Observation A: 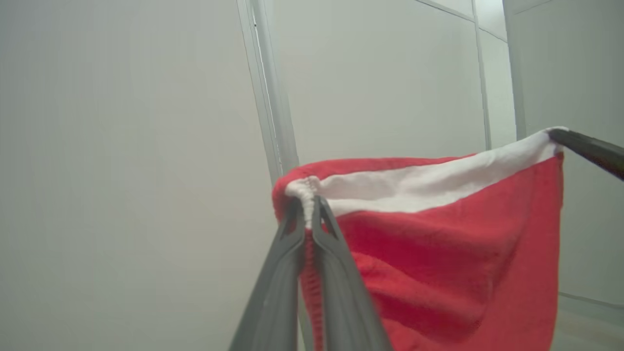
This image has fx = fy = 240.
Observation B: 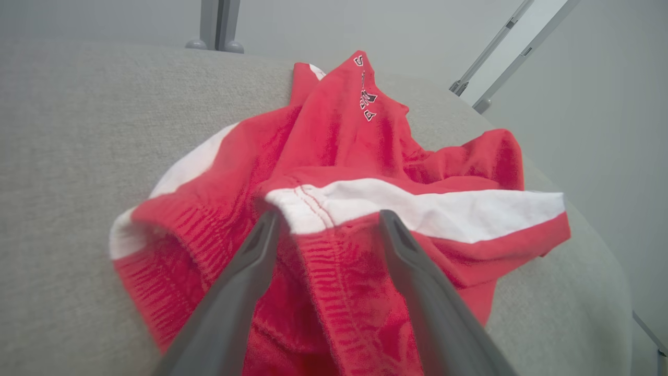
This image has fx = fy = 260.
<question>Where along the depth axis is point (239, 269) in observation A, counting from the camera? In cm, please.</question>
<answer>45.2 centimeters.</answer>
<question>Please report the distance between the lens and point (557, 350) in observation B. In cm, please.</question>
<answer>18.7 centimeters.</answer>
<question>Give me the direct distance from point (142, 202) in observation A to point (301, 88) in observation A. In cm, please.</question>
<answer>37.5 centimeters.</answer>
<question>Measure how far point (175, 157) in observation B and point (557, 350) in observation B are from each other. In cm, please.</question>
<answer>30.0 centimeters.</answer>
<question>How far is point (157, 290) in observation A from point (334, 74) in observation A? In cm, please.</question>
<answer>57.0 centimeters.</answer>
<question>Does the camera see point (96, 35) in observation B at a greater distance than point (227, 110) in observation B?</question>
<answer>Yes.</answer>
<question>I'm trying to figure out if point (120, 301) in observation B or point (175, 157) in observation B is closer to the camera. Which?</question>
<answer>Point (120, 301) in observation B.</answer>
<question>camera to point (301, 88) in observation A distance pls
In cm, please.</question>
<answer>52.8 centimeters.</answer>
